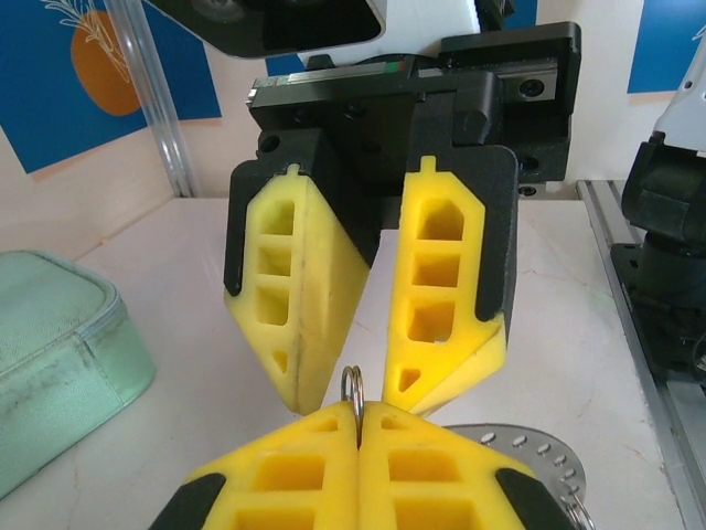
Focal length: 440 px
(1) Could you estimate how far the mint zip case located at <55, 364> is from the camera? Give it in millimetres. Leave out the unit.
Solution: 313
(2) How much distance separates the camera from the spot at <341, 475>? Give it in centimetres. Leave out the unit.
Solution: 6.5
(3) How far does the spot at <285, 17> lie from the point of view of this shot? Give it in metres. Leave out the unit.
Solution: 0.092
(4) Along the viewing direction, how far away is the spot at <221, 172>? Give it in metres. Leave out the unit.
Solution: 0.856
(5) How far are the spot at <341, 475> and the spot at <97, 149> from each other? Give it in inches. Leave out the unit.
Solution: 31.5
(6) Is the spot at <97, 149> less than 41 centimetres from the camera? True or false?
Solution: false
